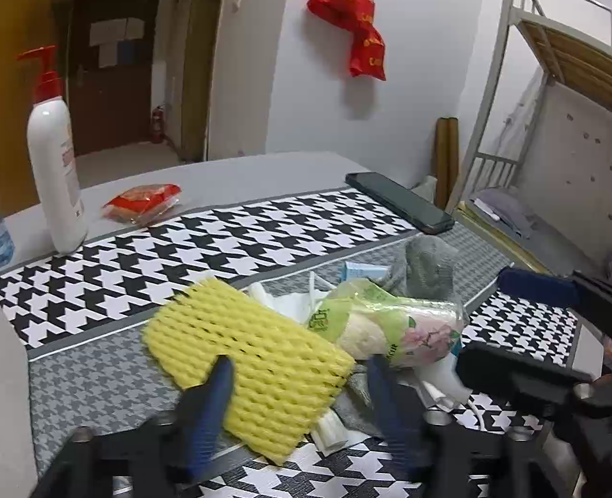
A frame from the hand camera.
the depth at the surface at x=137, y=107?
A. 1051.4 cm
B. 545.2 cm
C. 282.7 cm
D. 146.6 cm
C
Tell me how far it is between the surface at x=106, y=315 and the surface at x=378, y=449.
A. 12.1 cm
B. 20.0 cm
B
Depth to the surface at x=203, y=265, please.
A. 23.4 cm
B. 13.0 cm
A
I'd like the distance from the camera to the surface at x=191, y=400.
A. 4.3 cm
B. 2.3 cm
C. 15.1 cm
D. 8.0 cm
D
